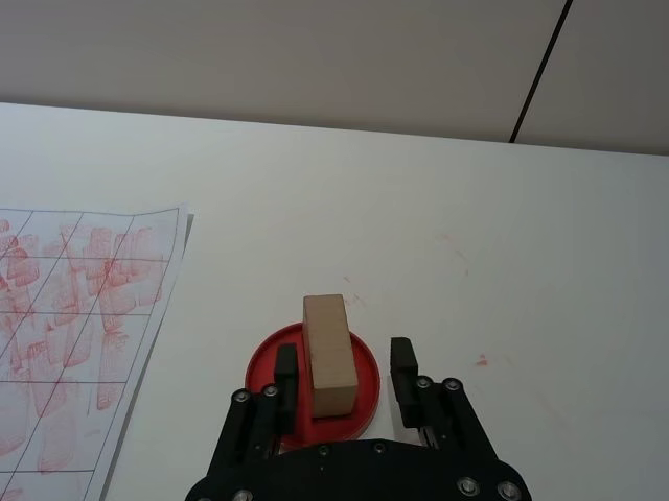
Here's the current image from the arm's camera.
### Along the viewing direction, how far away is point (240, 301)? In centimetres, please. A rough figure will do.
23 cm

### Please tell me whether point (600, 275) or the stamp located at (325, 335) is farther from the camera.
Point (600, 275)

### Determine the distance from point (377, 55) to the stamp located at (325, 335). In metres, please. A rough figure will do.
0.22 m

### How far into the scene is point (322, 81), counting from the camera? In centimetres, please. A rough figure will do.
32 cm

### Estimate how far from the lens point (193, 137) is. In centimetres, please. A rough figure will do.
32 cm

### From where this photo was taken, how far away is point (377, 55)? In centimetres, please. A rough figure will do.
30 cm

